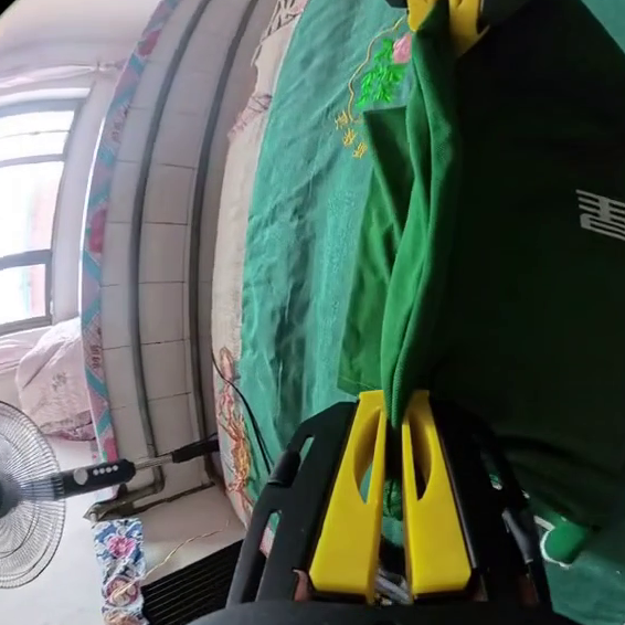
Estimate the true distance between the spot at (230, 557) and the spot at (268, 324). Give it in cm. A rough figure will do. About 107 centimetres.
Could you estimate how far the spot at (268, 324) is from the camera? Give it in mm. It's 780 millimetres away.
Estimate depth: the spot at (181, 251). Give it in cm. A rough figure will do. 170 centimetres from the camera.
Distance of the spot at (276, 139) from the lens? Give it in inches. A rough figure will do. The spot at (276, 139) sits about 30 inches away.
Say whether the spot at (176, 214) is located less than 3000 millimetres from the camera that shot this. yes
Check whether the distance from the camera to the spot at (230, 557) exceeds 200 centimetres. no
